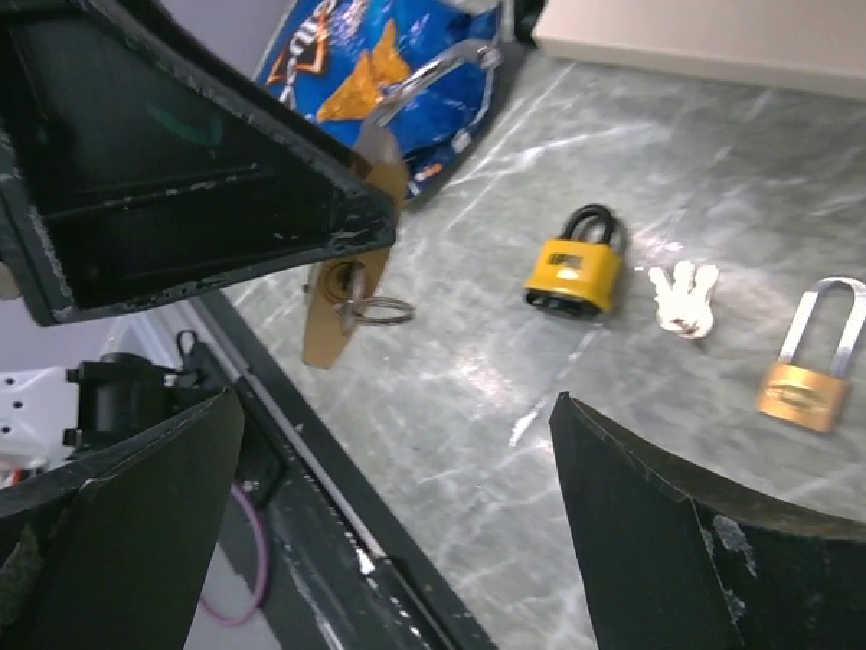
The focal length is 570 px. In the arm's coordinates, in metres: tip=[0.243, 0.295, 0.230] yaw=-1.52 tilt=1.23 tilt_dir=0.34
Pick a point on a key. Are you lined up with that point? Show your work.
Key: at (350, 290)
Where the gripper would land, going straight down: (654, 446)
Error right in the picture ≈ -0.012 m
Error up in the picture ≈ 0.034 m
Picture right, in the arm's axes = (cos(yaw), sin(yaw)) = (cos(-1.52), sin(-1.52)) = (0.051, -0.999)
Picture up, in the arm's axes = (-sin(yaw), cos(yaw)) = (0.999, 0.051)
Move = error right × picture right + error up × picture up = -0.012 × (0.051, -0.999) + 0.034 × (0.999, 0.051) = (0.033, 0.014) m
New position = tip + move = (0.243, 0.295) + (0.033, 0.014) = (0.276, 0.309) m
Length of the move = √(0.033² + 0.014²) = 0.036 m
Lined up (within 0.02 m)? 0.036 ≥ 0.02, so no
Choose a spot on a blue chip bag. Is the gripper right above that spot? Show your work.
Blue chip bag: at (376, 67)
Where the gripper would land, going straight down: (654, 446)
Error right in the picture ≈ -0.172 m
Error up in the picture ≈ 0.306 m
Picture right, in the arm's axes = (cos(yaw), sin(yaw)) = (cos(-1.52), sin(-1.52)) = (0.051, -0.999)
Picture up, in the arm's axes = (-sin(yaw), cos(yaw)) = (0.999, 0.051)
Move = error right × picture right + error up × picture up = -0.172 × (0.051, -0.999) + 0.306 × (0.999, 0.051) = (0.297, 0.187) m
New position = tip + move = (0.243, 0.295) + (0.297, 0.187) = (0.540, 0.482) m
Length of the move = √(0.297² + 0.187²) = 0.351 m
Lined up (within 0.02 m)? 0.351 ≥ 0.02, so no
